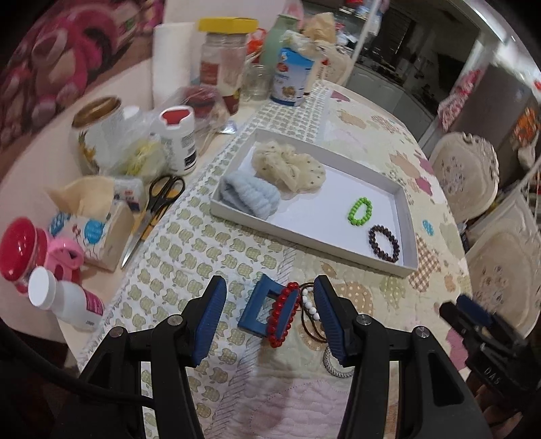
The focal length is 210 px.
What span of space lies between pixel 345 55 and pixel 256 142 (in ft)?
4.58

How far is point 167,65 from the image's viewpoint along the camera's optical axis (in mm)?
273

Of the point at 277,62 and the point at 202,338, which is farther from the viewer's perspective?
the point at 277,62

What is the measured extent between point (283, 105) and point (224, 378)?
24.96 inches

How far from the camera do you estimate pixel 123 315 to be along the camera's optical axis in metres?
0.19

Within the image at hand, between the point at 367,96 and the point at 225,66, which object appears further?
the point at 367,96

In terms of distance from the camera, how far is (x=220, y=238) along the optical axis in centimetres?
27.2

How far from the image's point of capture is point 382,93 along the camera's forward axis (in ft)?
7.94

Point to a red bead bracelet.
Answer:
[282, 314]

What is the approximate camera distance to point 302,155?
354mm

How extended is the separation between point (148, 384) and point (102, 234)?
18.4 centimetres

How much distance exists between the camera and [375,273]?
290 mm

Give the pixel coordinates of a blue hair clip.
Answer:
(260, 309)

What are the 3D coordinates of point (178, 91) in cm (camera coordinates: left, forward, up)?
(17.0, 29.4, 25.0)

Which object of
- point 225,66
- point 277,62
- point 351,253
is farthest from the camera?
point 277,62

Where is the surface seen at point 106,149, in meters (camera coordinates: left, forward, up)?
(0.229, 0.207, 0.109)

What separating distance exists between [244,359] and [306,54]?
2.047 ft

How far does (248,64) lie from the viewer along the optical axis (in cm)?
46.4

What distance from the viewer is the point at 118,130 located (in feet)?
0.69

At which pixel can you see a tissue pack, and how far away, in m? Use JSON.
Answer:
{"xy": [91, 223], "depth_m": 0.190}
